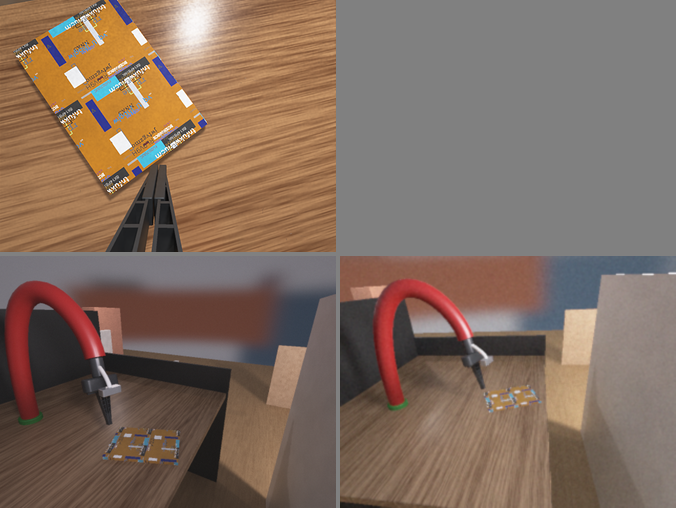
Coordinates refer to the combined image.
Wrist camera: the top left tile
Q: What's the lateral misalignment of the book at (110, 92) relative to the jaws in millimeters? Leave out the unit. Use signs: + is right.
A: -76
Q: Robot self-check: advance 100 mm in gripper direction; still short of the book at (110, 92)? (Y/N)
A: N
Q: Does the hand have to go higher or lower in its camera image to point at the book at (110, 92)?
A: up
